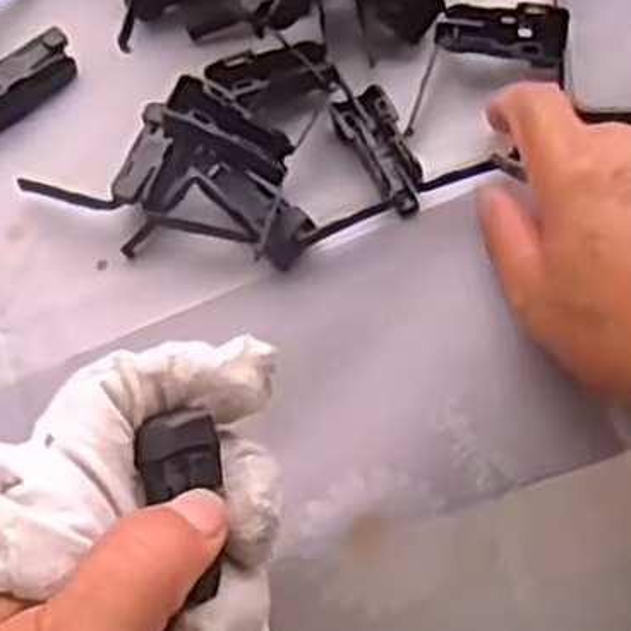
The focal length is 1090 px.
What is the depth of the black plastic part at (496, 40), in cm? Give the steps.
Endpoints: (436, 18), (565, 51)
Real size ≈ 4.9 cm
Size in the image = √((565 − 436)² + (51 − 18)²) = 133 px
Distance = focal length × real size ÷ size in the image = 1090 × 4.9 ÷ 133 = 40.2 cm
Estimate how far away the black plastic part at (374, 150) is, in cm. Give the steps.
Endpoints: (351, 93), (408, 217)
Real size ≈ 5.0 cm
Size in the image = √((408 − 351)² + (217 − 93)²) = 136 px
Distance = focal length × real size ÷ size in the image = 1090 × 5.0 ÷ 136 = 40.1 cm
